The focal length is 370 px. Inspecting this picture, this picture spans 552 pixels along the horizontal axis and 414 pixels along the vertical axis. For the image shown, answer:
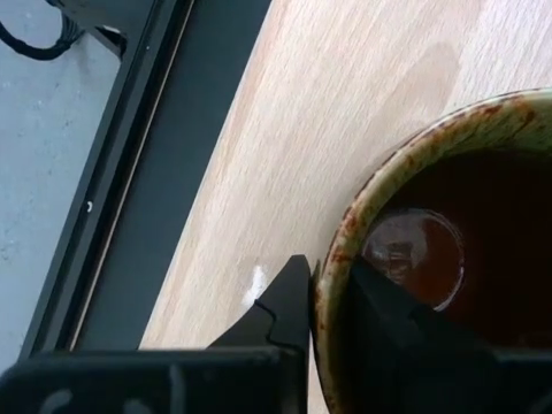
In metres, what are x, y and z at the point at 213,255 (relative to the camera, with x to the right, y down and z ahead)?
(-0.031, 0.025, 0.188)

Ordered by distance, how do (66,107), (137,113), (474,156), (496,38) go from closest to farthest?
(474,156), (496,38), (137,113), (66,107)

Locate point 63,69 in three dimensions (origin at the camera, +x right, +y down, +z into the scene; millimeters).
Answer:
(-647, -420, 1162)

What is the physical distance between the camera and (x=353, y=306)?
0.084 m

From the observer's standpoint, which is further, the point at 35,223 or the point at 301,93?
the point at 35,223

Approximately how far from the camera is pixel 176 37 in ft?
0.746

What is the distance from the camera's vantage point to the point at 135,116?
22.6cm

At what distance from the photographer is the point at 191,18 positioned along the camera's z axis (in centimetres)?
22.6

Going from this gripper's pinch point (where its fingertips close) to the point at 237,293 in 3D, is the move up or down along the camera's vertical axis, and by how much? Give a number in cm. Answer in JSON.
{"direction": "down", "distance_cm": 2.3}

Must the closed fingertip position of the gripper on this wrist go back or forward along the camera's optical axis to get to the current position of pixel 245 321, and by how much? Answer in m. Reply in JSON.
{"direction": "back", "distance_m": 0.041}

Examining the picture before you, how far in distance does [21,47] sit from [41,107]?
20.3cm

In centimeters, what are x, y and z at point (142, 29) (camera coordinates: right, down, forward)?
(-7.9, -10.5, 22.4)

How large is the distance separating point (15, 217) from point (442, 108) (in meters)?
1.368

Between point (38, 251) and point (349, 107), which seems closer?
point (349, 107)

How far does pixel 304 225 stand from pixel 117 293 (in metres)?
0.131

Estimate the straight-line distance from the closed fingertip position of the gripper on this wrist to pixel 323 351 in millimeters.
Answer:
35

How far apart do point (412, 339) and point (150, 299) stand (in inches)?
7.98

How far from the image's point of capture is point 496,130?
8.9cm

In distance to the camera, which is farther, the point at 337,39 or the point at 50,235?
the point at 50,235

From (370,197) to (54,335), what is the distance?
22.7 cm

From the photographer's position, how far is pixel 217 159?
18.5 cm

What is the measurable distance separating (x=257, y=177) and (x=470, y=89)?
111mm

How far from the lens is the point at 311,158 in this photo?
0.594 feet

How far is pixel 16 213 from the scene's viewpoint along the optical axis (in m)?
1.200

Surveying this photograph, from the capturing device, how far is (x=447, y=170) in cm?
13.6

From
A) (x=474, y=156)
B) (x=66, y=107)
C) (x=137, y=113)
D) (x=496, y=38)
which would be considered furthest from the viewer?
(x=66, y=107)

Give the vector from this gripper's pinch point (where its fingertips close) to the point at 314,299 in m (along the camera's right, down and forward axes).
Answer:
(-0.007, 0.000, -0.028)
